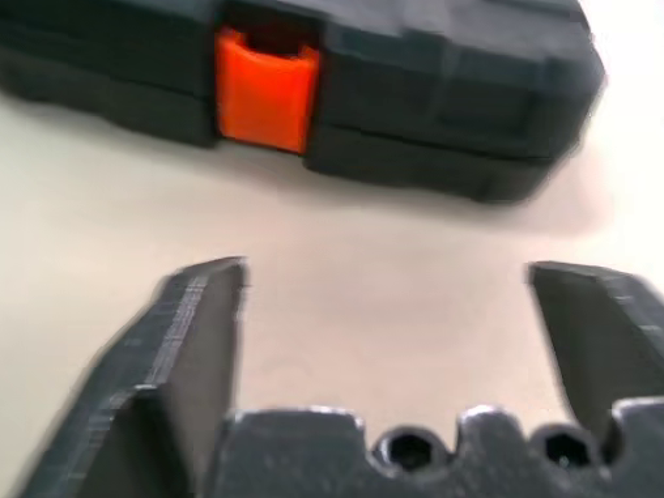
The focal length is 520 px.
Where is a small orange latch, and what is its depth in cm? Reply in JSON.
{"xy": [265, 92], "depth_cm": 17.1}
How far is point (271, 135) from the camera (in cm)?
18.4
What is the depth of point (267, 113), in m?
0.176
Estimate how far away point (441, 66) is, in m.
0.165
